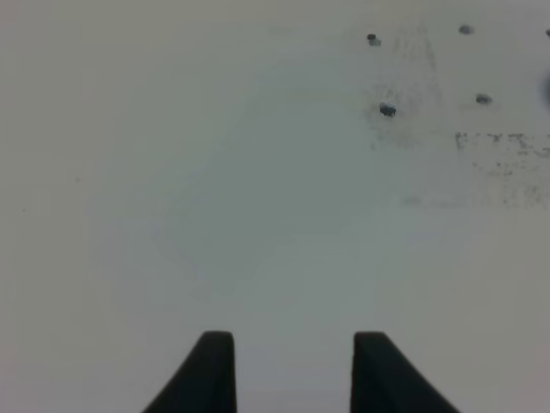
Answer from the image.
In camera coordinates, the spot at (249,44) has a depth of 0.457 m.
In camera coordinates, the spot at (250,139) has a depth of 0.411 m.
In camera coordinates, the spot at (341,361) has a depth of 0.333 m.
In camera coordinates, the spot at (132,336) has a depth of 0.337 m.
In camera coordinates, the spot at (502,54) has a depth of 0.456 m.
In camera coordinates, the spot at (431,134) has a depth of 0.416 m.
